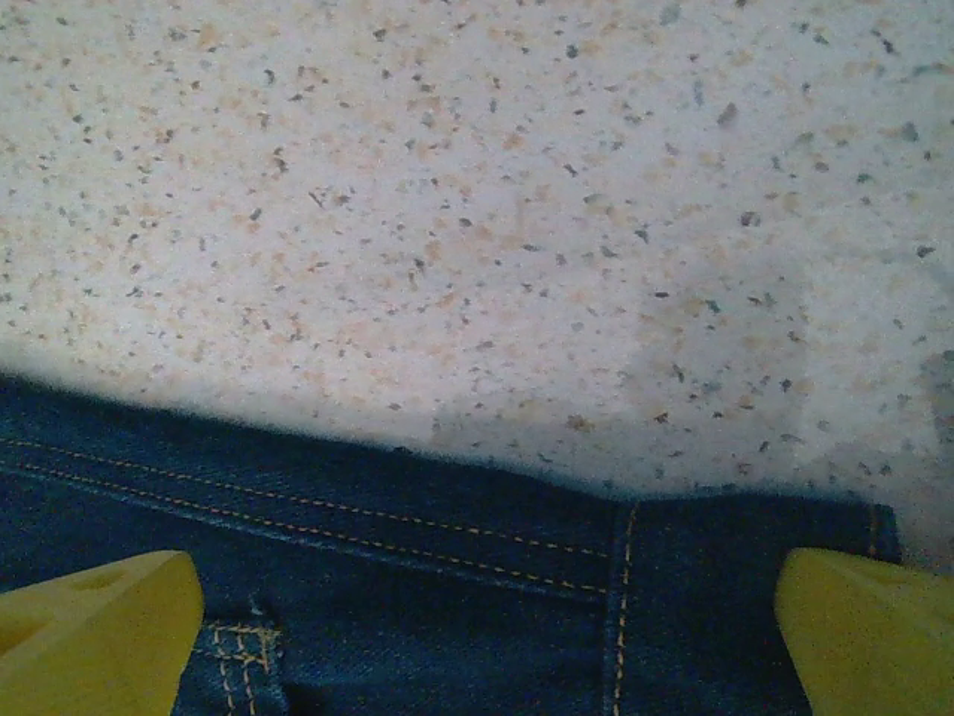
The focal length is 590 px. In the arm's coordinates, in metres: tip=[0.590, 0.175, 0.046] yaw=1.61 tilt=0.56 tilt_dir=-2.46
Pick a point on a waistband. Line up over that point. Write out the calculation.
Waistband: at (716, 582)
Spot straight below the gripper: (527, 538)
Error right in the image ~ 0.034 m
Error up in the image ~ -0.003 m
Image right, in the arm's axes = (cos(yaw), sin(yaw)) = (cos(1.61), sin(1.61)) = (-0.039, 0.999)
Image up, in the arm's axes = (-sin(yaw), cos(yaw)) = (-0.999, -0.039)
Move = error right * image right + error up * image up = 0.034 * (-0.039, 0.999) + (-0.003) * (-0.999, -0.039) = (0.002, 0.034) m
Target = tip + move = (0.590, 0.175) + (0.002, 0.034) = (0.592, 0.209) m
Length of the move = sqrt(0.002**2 + 0.034**2) = 0.034 m
Lined up already (within 0.02 m)? 0.034 >= 0.02, so no
